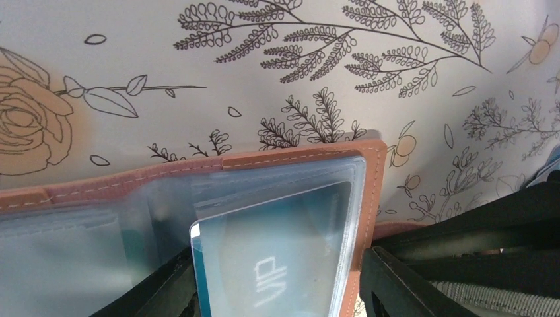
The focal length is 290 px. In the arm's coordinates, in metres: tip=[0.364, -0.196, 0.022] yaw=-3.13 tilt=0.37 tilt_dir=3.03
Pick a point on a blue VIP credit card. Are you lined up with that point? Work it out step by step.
Blue VIP credit card: pixel (273, 247)
Spot straight below the gripper: (280, 247)
Offset right in the image ≈ -0.002 m
Offset up in the image ≈ 0.000 m
Image right, in the arm's axes = (cos(yaw), sin(yaw)) = (cos(-3.13), sin(-3.13)) = (-1.000, -0.012)
Image up, in the arm's axes = (-sin(yaw), cos(yaw)) = (0.012, -1.000)
Move = offset right · image right + offset up · image up = -0.002 · (-1.000, -0.012) + 0.000 · (0.012, -1.000) = (0.002, 0.000) m
Goal = tip + move = (0.364, -0.196) + (0.002, 0.000) = (0.366, -0.196) m
Length of the move = √(0.002² + 0.000²) = 0.002 m
Lined up (within 0.02 m)? 0.002 < 0.02, so yes
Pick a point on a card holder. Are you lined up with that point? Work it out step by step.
Card holder: pixel (107, 224)
Spot straight below the gripper: (280, 247)
Offset right in the image ≈ -0.049 m
Offset up in the image ≈ 0.023 m
Image right, in the arm's axes = (cos(yaw), sin(yaw)) = (cos(-3.13), sin(-3.13)) = (-1.000, -0.012)
Image up, in the arm's axes = (-sin(yaw), cos(yaw)) = (0.012, -1.000)
Move = offset right · image right + offset up · image up = -0.049 · (-1.000, -0.012) + 0.023 · (0.012, -1.000) = (0.049, -0.022) m
Goal = tip + move = (0.364, -0.196) + (0.049, -0.022) = (0.413, -0.218) m
Length of the move = √(0.049² + (-0.022)²) = 0.054 m
Lined up (within 0.02 m)? 0.054 ≥ 0.02, so no
